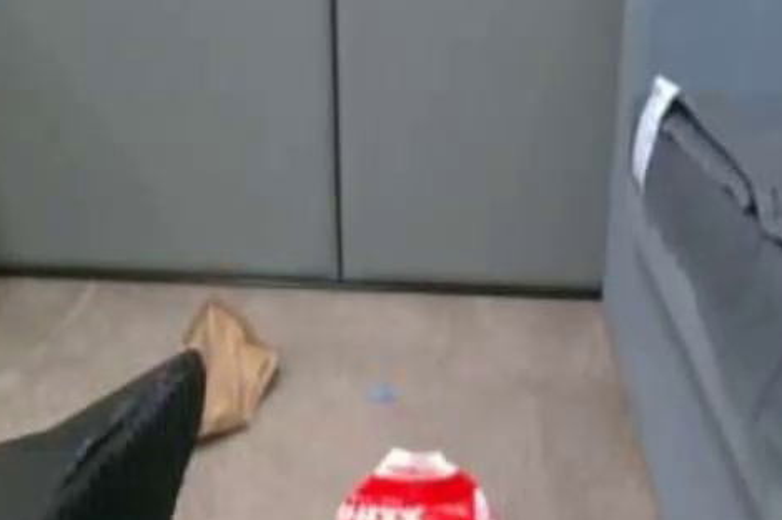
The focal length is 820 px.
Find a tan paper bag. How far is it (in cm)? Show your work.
Location: (238, 363)
Endpoints: (224, 304), (243, 426)
Apparent span = sqrt((243 - 224)**2 + (426 - 304)**2) = 123 px
Physical span ~ 15.8 cm
Distance = focal length * physical span / apparent span = 820 * 15.8 / 123 = 105.3 cm
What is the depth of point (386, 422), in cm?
99.9
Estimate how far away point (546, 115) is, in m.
1.243
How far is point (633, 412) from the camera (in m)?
0.938
